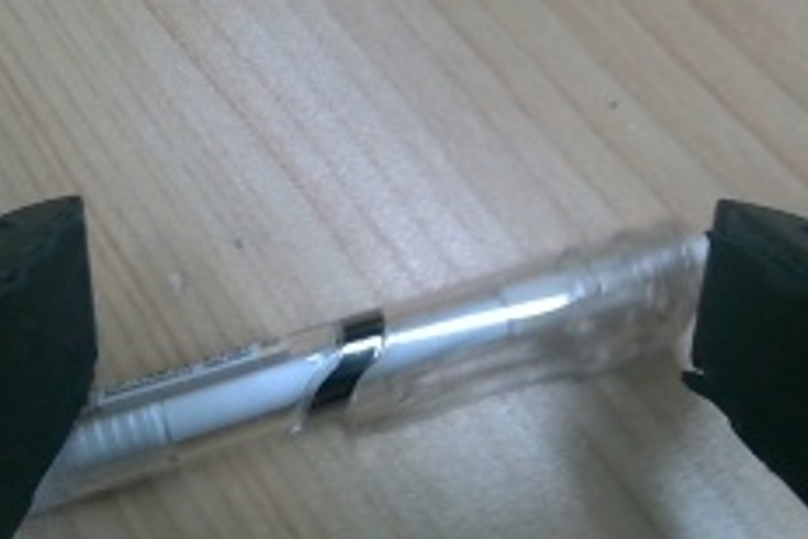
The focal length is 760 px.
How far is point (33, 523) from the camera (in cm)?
9.5
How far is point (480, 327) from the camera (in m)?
0.102
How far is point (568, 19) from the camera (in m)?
0.125
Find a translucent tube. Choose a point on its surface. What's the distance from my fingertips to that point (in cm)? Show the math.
Where the fingertips would meet: pixel (387, 239), depth ≈ 11.2 cm
Translucent tube: pixel (568, 316), depth ≈ 10.4 cm
Ahead = object depth - fingertip depth = 10.4 - 11.2 = -0.8 cm
Right of the fingertips ≈ 2.4 cm
Down from the fingertips ≈ 1.0 cm
Total distance = √(ahead² + right² + down²) = √((-0.8)² + 2.4² + 1.0²) = 2.7 cm
